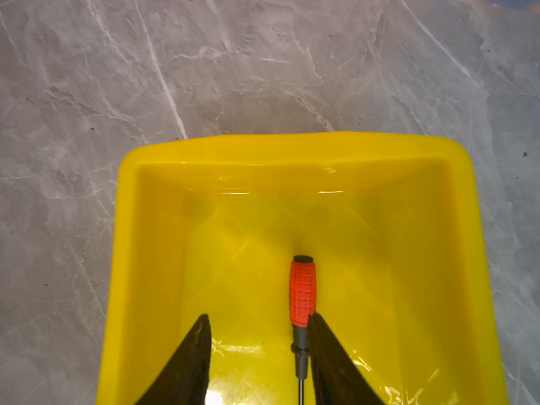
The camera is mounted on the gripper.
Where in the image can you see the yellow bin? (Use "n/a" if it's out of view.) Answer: x=293, y=149
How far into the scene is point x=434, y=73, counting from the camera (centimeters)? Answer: 20.1
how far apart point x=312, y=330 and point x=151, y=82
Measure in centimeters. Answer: 24.0
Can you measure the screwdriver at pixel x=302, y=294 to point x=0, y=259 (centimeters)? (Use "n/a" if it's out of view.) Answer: 26.6
